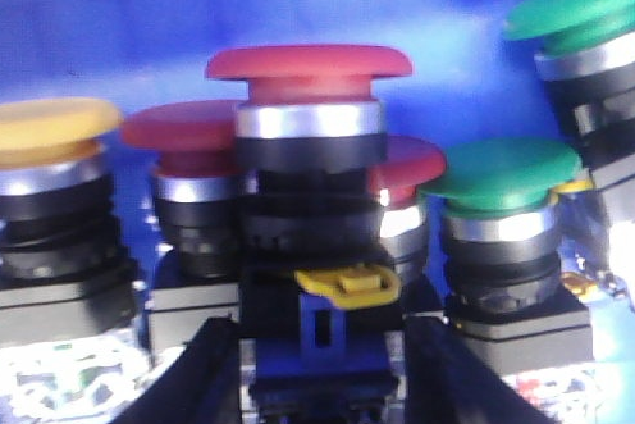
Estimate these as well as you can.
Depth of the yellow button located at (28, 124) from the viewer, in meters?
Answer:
Its depth is about 0.127m.
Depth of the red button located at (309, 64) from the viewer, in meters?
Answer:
Its depth is about 0.112m.
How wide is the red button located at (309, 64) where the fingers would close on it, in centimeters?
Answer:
Around 1.0cm across.
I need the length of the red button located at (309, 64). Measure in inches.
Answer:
1.5in end to end.
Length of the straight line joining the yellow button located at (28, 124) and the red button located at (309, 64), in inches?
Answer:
Roughly 2.3in.
